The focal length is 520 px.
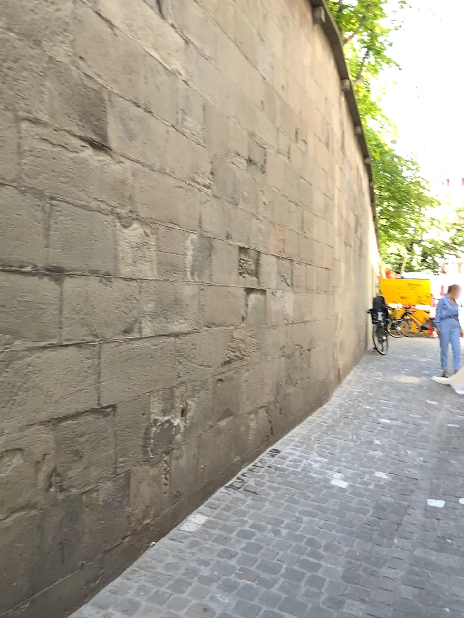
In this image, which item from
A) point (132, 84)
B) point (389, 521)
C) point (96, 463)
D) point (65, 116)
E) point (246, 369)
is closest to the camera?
point (65, 116)

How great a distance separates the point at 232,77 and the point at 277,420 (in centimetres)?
286

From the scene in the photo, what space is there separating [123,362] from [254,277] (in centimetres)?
182

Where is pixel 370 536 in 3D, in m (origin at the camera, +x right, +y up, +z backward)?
(0.77, -1.28, -2.89)

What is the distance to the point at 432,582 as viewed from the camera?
2.45 metres

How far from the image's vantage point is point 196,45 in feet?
10.4

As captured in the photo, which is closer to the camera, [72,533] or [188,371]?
[72,533]

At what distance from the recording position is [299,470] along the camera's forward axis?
12.5ft

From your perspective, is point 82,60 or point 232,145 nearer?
point 82,60

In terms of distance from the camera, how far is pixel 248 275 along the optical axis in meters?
3.99

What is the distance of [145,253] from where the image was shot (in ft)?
8.69

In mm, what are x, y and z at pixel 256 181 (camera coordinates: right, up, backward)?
(188, 1023, -4172)

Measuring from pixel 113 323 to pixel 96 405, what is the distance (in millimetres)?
383

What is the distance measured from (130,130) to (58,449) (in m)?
1.53

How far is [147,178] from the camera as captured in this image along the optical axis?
2.67 metres

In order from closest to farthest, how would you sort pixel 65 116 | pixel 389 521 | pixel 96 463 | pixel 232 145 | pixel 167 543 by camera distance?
pixel 65 116
pixel 96 463
pixel 167 543
pixel 389 521
pixel 232 145

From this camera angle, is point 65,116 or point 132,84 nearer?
point 65,116

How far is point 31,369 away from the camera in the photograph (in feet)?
6.51

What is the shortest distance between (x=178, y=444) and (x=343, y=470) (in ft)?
4.88

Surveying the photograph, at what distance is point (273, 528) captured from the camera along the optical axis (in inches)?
115

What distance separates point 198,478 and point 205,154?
205cm

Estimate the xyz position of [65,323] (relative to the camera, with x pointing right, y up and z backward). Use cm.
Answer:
(-69, -7, -213)

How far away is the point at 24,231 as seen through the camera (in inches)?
76.4
